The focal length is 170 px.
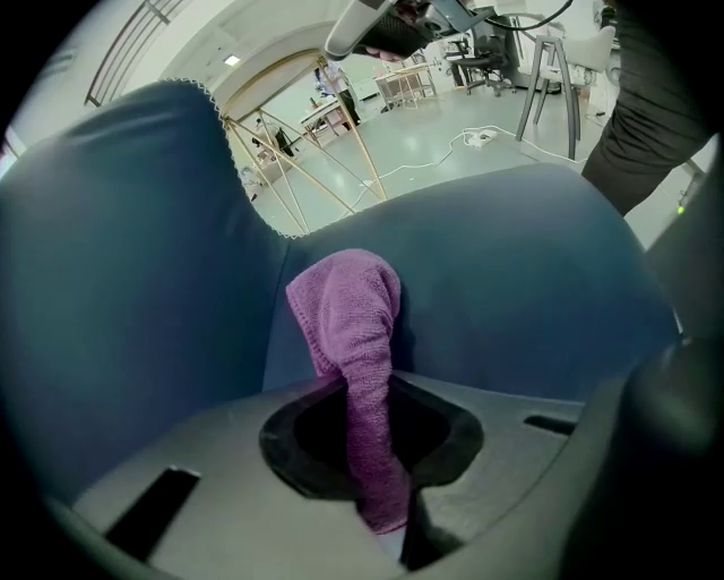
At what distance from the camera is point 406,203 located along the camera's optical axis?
0.157m

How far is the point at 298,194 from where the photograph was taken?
4.593ft

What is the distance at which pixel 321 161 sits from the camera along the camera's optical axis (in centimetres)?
155.4

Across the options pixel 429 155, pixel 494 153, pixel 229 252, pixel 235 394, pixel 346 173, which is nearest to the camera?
pixel 235 394

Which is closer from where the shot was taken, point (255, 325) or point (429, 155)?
point (255, 325)

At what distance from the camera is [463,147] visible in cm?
75.6

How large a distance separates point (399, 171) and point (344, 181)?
42.1 centimetres

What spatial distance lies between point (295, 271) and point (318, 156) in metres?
2.214

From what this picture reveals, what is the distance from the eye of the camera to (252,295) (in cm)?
15.3

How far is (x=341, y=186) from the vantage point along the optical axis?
3.588 ft

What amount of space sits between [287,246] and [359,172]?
1.155 meters

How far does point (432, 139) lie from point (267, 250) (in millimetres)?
1341

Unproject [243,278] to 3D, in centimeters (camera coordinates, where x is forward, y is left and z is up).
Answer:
(14.8, 11.9, 1.1)

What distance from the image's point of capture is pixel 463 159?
0.718 metres

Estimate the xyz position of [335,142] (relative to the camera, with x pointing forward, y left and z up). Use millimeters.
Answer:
(1726, 364, 1820)

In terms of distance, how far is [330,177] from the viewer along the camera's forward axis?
4.080ft

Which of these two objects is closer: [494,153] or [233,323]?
[233,323]
